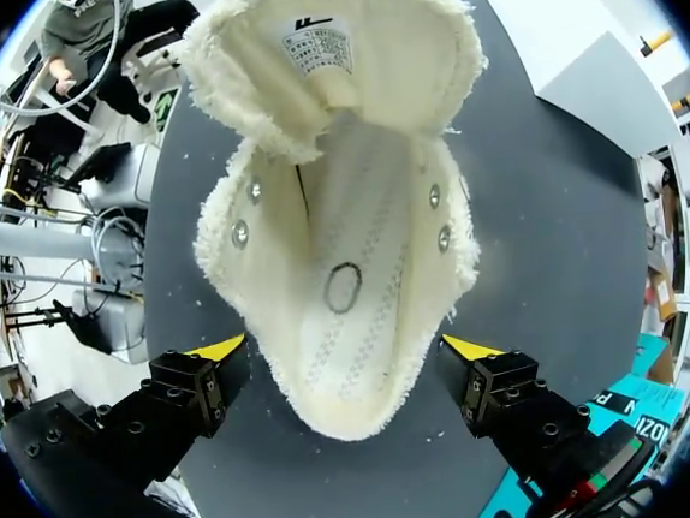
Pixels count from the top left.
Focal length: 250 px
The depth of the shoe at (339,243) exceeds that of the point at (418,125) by 8.3 centimeters.
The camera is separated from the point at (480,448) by 17.0 centimeters.
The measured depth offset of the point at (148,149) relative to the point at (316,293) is 45.1 centimeters.
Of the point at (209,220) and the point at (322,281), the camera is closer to the point at (209,220).
